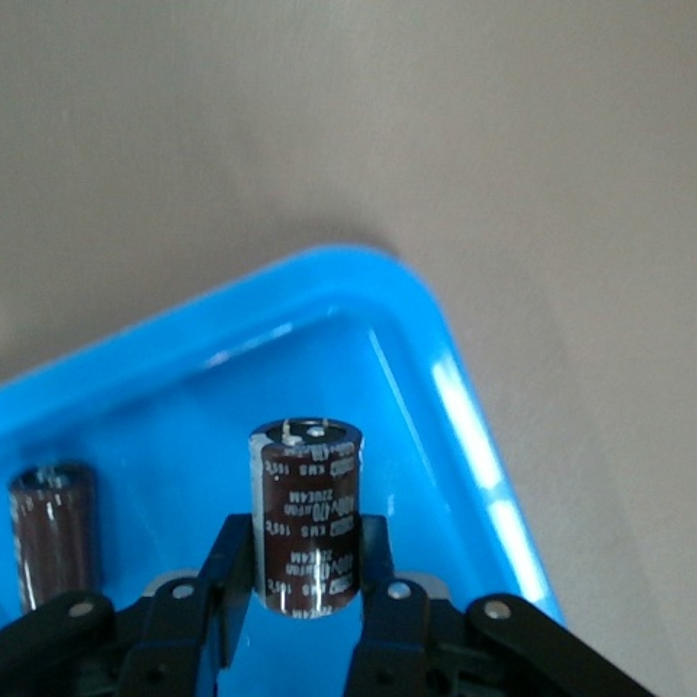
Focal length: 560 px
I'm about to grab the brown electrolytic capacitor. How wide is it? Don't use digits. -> three centimetres
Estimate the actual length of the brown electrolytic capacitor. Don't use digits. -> five centimetres
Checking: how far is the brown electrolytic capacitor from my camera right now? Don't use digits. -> fourteen centimetres
